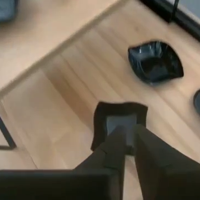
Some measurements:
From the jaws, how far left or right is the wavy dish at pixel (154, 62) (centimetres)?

6.5 cm right

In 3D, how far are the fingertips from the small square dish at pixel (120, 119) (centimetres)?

about 20.8 cm

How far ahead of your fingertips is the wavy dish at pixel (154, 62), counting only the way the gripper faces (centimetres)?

about 23.8 cm

